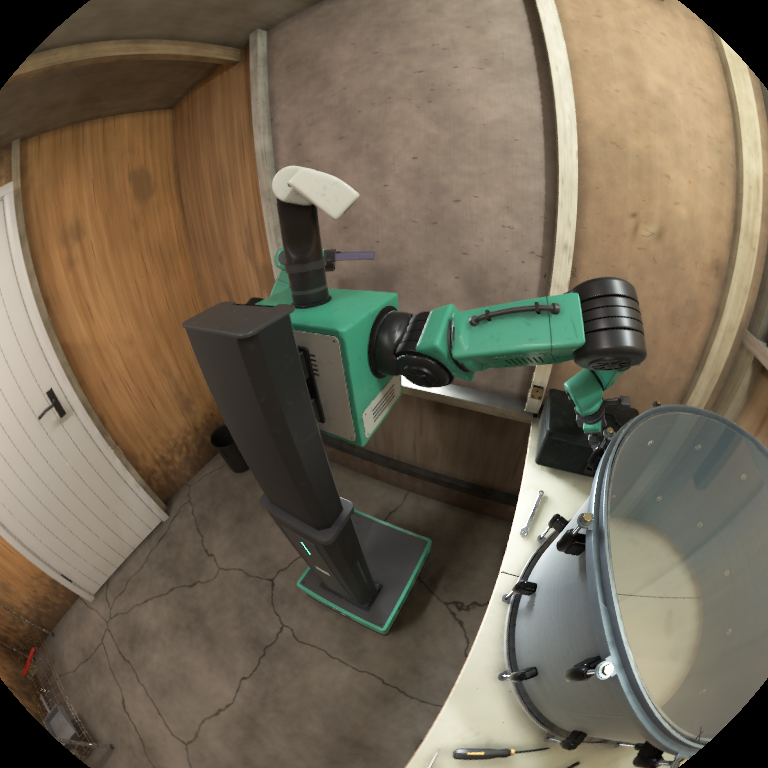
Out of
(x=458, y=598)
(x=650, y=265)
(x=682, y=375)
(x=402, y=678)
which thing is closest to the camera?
(x=650, y=265)

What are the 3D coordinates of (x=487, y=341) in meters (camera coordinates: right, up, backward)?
(0.119, 0.049, -0.318)

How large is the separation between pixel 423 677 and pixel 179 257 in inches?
93.88

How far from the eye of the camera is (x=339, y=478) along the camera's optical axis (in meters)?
1.657

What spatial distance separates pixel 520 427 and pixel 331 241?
95.8cm

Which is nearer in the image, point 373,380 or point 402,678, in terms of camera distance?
point 373,380

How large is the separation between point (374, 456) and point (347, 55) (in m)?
1.716

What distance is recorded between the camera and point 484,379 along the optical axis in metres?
0.960

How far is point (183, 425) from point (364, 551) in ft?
4.513

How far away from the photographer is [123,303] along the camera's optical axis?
41.32 inches

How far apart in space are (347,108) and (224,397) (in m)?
0.924

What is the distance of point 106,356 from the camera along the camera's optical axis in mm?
1020

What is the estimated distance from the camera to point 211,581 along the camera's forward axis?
1.074 meters

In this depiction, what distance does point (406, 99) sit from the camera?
0.546 meters

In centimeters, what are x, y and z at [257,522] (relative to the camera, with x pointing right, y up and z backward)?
(-70.9, -77.6, -140.2)

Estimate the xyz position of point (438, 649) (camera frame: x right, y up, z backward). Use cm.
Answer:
(22.4, -109.2, -83.3)

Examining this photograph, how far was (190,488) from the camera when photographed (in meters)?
1.577

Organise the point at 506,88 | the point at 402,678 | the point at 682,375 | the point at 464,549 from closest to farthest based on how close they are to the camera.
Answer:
the point at 506,88
the point at 682,375
the point at 402,678
the point at 464,549

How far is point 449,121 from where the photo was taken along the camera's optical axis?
0.548 metres

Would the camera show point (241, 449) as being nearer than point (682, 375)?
Yes

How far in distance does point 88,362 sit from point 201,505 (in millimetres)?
1085

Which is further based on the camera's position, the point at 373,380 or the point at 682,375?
the point at 682,375

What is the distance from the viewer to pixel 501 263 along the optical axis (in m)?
0.727
